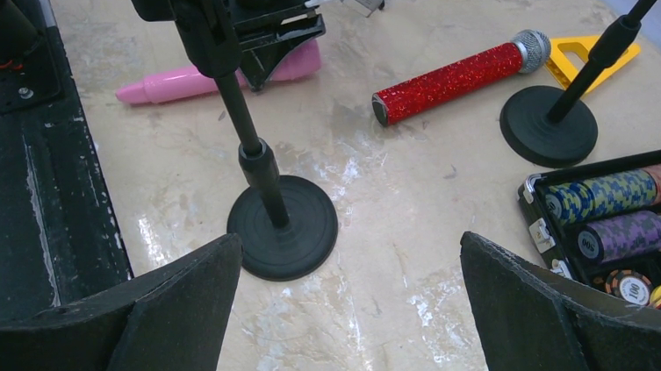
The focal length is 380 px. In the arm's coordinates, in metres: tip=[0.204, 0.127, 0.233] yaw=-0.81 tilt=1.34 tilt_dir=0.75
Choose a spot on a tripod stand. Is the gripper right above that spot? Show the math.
Tripod stand: pixel (282, 220)
Spot straight below the gripper: (343, 350)
Gap right in the image ≈ -0.059 m
Gap up in the image ≈ 0.109 m
Image right, in the arm's axes = (cos(yaw), sin(yaw)) = (cos(-0.81), sin(-0.81)) = (0.689, -0.724)
Image up, in the arm's axes = (-sin(yaw), cos(yaw)) = (0.724, 0.689)
Move = gap right × image right + gap up × image up = -0.059 × (0.689, -0.724) + 0.109 × (0.724, 0.689) = (0.038, 0.118) m
Goal = tip + move = (0.204, 0.127) + (0.038, 0.118) = (0.242, 0.245) m
Distance to move = √(0.038² + 0.118²) = 0.124 m
Lined up (within 0.02 m)? 0.124 ≥ 0.02, so no
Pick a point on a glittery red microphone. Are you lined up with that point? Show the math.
Glittery red microphone: pixel (517, 56)
Spot straight below the gripper: (343, 350)
Gap right in the image ≈ 0.202 m
Gap up in the image ≈ 0.315 m
Image right, in the arm's axes = (cos(yaw), sin(yaw)) = (cos(-0.81), sin(-0.81)) = (0.689, -0.724)
Image up, in the arm's axes = (-sin(yaw), cos(yaw)) = (0.724, 0.689)
Move = gap right × image right + gap up × image up = 0.202 × (0.689, -0.724) + 0.315 × (0.724, 0.689) = (0.367, 0.071) m
Goal = tip + move = (0.204, 0.127) + (0.367, 0.071) = (0.571, 0.198) m
Distance to move = √(0.367² + 0.071²) = 0.374 m
Lined up (within 0.02 m)? 0.374 ≥ 0.02, so no
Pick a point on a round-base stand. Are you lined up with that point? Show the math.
Round-base stand: pixel (551, 144)
Spot straight below the gripper: (343, 350)
Gap right in the image ≈ 0.229 m
Gap up in the image ≈ 0.210 m
Image right, in the arm's axes = (cos(yaw), sin(yaw)) = (cos(-0.81), sin(-0.81)) = (0.689, -0.724)
Image up, in the arm's axes = (-sin(yaw), cos(yaw)) = (0.724, 0.689)
Move = gap right × image right + gap up × image up = 0.229 × (0.689, -0.724) + 0.210 × (0.724, 0.689) = (0.310, -0.021) m
Goal = tip + move = (0.204, 0.127) + (0.310, -0.021) = (0.514, 0.106) m
Distance to move = √(0.310² + (-0.021)²) = 0.311 m
Lined up (within 0.02 m)? 0.311 ≥ 0.02, so no
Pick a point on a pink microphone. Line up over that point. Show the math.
Pink microphone: pixel (179, 84)
Spot straight below the gripper: (343, 350)
Gap right in the image ≈ -0.189 m
Gap up in the image ≈ 0.275 m
Image right, in the arm's axes = (cos(yaw), sin(yaw)) = (cos(-0.81), sin(-0.81)) = (0.689, -0.724)
Image up, in the arm's axes = (-sin(yaw), cos(yaw)) = (0.724, 0.689)
Move = gap right × image right + gap up × image up = -0.189 × (0.689, -0.724) + 0.275 × (0.724, 0.689) = (0.069, 0.326) m
Goal = tip + move = (0.204, 0.127) + (0.069, 0.326) = (0.273, 0.453) m
Distance to move = √(0.069² + 0.326²) = 0.333 m
Lined up before moving (within 0.02 m)? 0.333 ≥ 0.02, so no
